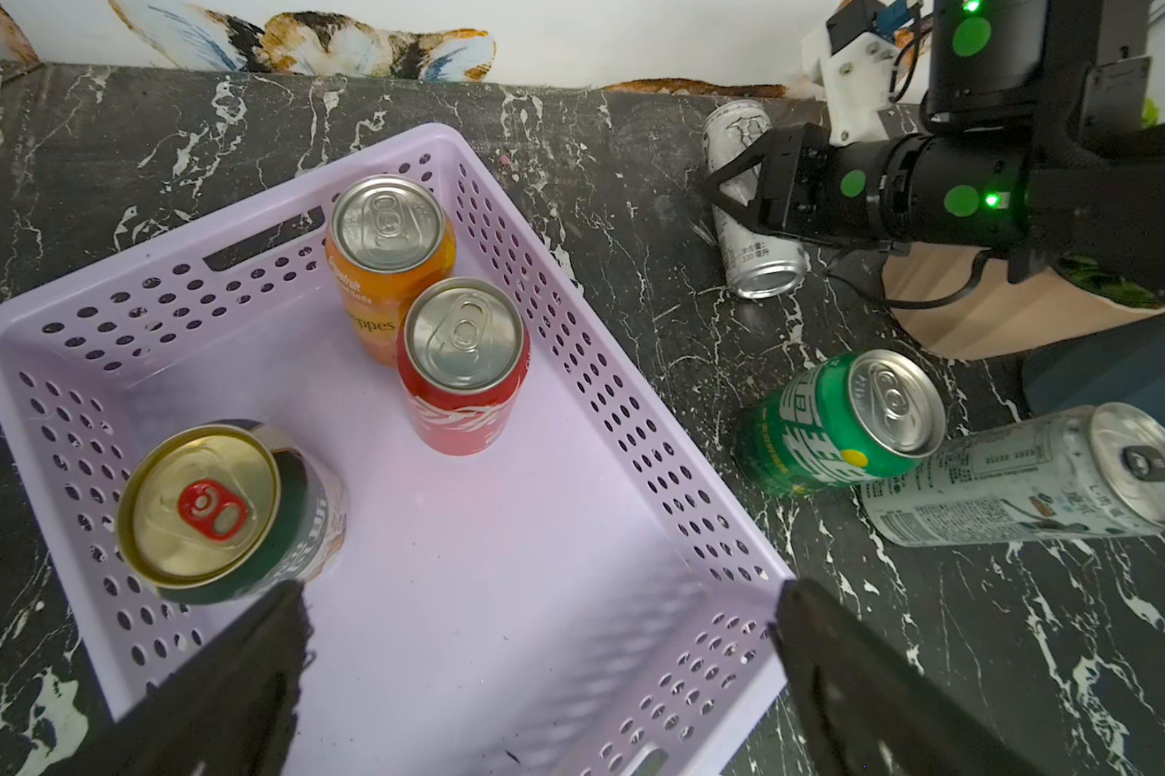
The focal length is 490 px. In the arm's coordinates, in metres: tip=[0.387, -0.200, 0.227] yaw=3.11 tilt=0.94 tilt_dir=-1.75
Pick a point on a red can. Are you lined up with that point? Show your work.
Red can: at (465, 346)
Spot straight below the gripper: (478, 591)
Gap right in the image ≈ -0.019 m
Gap up in the image ≈ 0.095 m
Image right, in the arm's axes = (cos(yaw), sin(yaw)) = (cos(3.11), sin(3.11)) = (-1.000, 0.032)
Image up, in the arm's axes = (-sin(yaw), cos(yaw)) = (-0.032, -1.000)
Move = gap right · image right + gap up · image up = -0.019 · (-1.000, 0.032) + 0.095 · (-0.032, -1.000) = (0.016, -0.096) m
New position = tip + move = (0.387, -0.200) + (0.016, -0.096) = (0.403, -0.296) m
Distance to move = √(0.016² + (-0.096)²) = 0.097 m
Lined up (within 0.02 m)? 0.097 ≥ 0.02, so no
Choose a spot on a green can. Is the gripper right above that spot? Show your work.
Green can: at (849, 425)
Spot straight below the gripper: (478, 591)
Gap right in the image ≈ 0.177 m
Gap up in the image ≈ 0.072 m
Image right, in the arm's axes = (cos(yaw), sin(yaw)) = (cos(3.11), sin(3.11)) = (-1.000, 0.032)
Image up, in the arm's axes = (-sin(yaw), cos(yaw)) = (-0.032, -1.000)
Move = gap right · image right + gap up · image up = 0.177 · (-1.000, 0.032) + 0.072 · (-0.032, -1.000) = (-0.179, -0.066) m
New position = tip + move = (0.387, -0.200) + (-0.179, -0.066) = (0.208, -0.266) m
Distance to move = √((-0.179)² + (-0.066)²) = 0.191 m
Lined up (within 0.02 m)? 0.191 ≥ 0.02, so no
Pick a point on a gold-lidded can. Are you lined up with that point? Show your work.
Gold-lidded can: at (232, 510)
Spot straight below the gripper: (478, 591)
Gap right in the image ≈ -0.101 m
Gap up in the image ≈ 0.027 m
Image right, in the arm's axes = (cos(yaw), sin(yaw)) = (cos(3.11), sin(3.11)) = (-1.000, 0.032)
Image up, in the arm's axes = (-sin(yaw), cos(yaw)) = (-0.032, -1.000)
Move = gap right · image right + gap up · image up = -0.101 · (-1.000, 0.032) + 0.027 · (-0.032, -1.000) = (0.100, -0.030) m
New position = tip + move = (0.387, -0.200) + (0.100, -0.030) = (0.487, -0.230) m
Distance to move = √(0.100² + (-0.030)²) = 0.104 m
Lined up (within 0.02 m)? 0.104 ≥ 0.02, so no
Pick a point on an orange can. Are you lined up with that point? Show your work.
Orange can: at (392, 250)
Spot straight below the gripper: (478, 591)
Gap right in the image ≈ -0.057 m
Gap up in the image ≈ 0.140 m
Image right, in the arm's axes = (cos(yaw), sin(yaw)) = (cos(3.11), sin(3.11)) = (-1.000, 0.032)
Image up, in the arm's axes = (-sin(yaw), cos(yaw)) = (-0.032, -1.000)
Move = gap right · image right + gap up · image up = -0.057 · (-1.000, 0.032) + 0.140 · (-0.032, -1.000) = (0.053, -0.142) m
New position = tip + move = (0.387, -0.200) + (0.053, -0.142) = (0.440, -0.342) m
Distance to move = √(0.053² + (-0.142)²) = 0.152 m
Lined up (within 0.02 m)? 0.152 ≥ 0.02, so no
